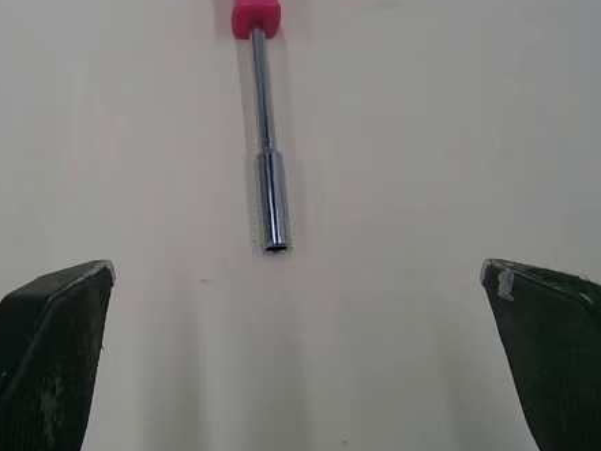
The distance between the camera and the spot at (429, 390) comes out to 15.7 cm.
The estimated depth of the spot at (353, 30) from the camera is 21.1 cm.
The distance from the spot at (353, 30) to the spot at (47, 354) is 18.0 cm.
